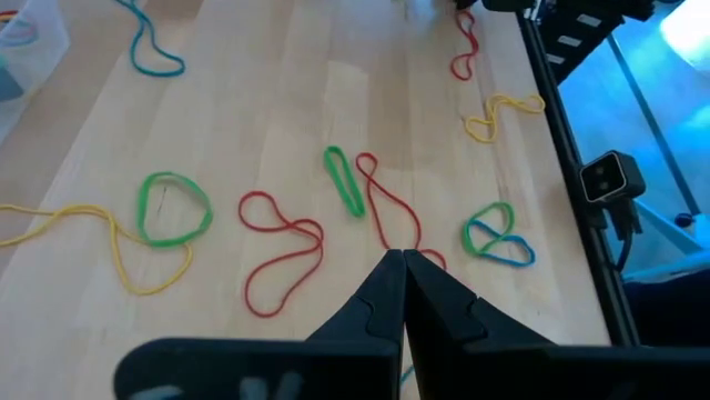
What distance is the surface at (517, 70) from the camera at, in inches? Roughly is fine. 19 inches
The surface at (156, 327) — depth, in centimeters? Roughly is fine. 23 centimeters
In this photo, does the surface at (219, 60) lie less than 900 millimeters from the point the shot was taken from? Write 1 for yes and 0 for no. 1
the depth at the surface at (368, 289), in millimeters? 77 millimeters
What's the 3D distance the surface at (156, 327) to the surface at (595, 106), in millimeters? 2255 millimeters
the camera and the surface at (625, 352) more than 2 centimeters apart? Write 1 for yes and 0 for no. 1
